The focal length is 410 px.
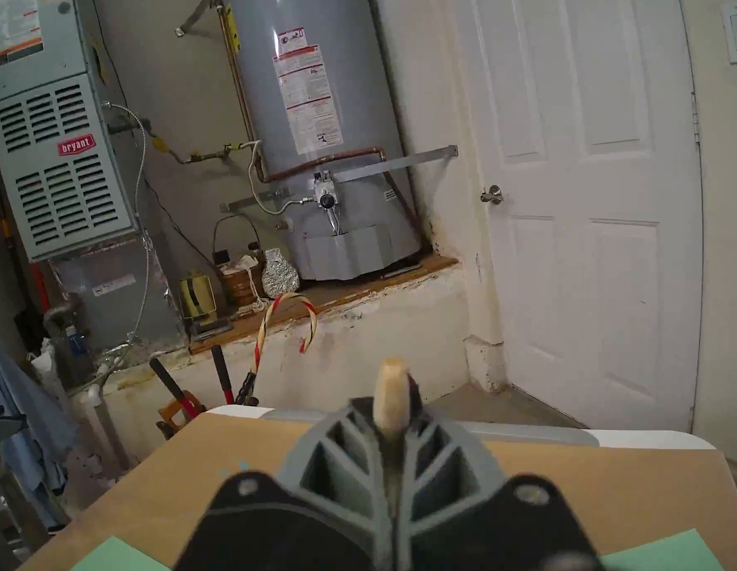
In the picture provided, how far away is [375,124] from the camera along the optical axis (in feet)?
5.408

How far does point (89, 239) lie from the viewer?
1.212m

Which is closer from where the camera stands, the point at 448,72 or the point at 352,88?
the point at 448,72

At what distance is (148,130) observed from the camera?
4.329ft

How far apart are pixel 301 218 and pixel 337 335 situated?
0.514 meters

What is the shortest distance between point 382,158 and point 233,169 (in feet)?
2.799

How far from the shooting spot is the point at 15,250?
144.9 centimetres

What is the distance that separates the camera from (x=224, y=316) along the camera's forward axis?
5.387ft

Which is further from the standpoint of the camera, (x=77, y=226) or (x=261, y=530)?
(x=77, y=226)

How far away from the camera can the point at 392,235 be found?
5.625 feet

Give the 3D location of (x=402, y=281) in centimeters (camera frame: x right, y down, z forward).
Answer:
(13.8, -2.1, 167.4)

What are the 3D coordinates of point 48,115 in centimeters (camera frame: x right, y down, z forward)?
(-97.5, -51.8, 109.7)

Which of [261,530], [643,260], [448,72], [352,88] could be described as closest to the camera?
[261,530]

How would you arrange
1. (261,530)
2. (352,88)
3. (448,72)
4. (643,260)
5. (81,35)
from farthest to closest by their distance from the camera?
(352,88)
(448,72)
(81,35)
(643,260)
(261,530)

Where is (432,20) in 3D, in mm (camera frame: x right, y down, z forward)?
(230, -989, 1426)

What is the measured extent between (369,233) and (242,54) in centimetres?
88.6

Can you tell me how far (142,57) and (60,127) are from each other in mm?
894

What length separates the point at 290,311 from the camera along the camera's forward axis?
155.4 centimetres

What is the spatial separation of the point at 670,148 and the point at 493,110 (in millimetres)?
650

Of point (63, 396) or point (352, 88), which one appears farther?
point (352, 88)

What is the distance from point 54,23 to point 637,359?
6.669 feet

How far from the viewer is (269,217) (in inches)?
82.73

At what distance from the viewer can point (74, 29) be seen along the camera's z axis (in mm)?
1077
